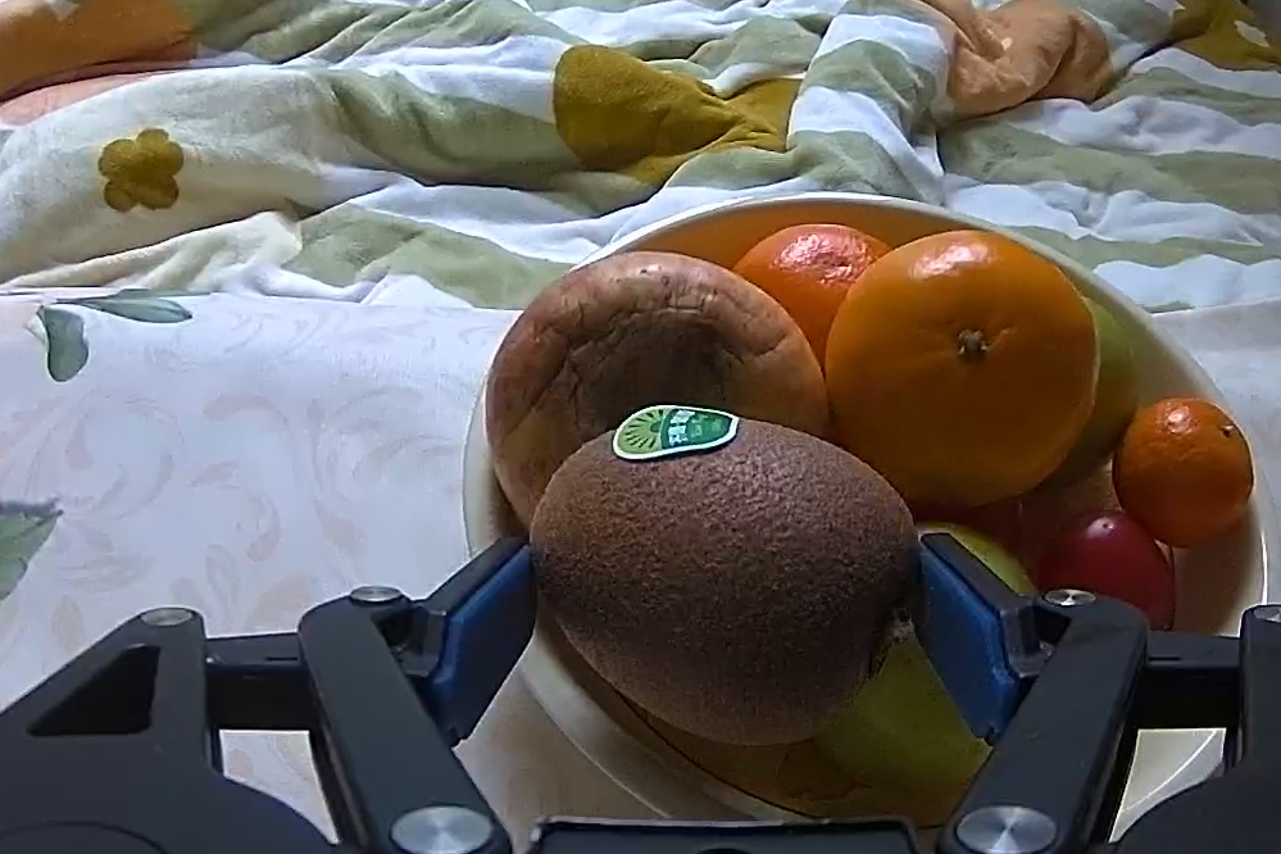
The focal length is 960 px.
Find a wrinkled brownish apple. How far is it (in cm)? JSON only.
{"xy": [646, 354], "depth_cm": 18.0}
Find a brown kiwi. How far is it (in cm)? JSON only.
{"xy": [723, 573], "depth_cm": 12.3}
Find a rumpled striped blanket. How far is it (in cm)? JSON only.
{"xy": [466, 59], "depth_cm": 65.0}
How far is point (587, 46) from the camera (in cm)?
64.6
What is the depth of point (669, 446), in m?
0.14
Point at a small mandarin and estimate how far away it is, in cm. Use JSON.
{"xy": [1181, 469], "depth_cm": 20.7}
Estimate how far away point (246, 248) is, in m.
0.55
